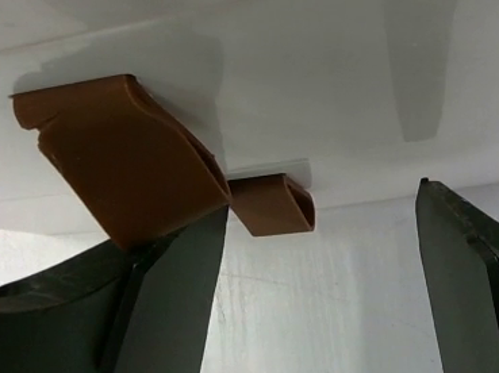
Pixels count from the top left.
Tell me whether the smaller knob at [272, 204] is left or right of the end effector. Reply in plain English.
The side of the gripper that the smaller knob at [272, 204] is on is the left.
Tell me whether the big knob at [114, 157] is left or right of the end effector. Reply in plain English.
The side of the gripper that the big knob at [114, 157] is on is the left.
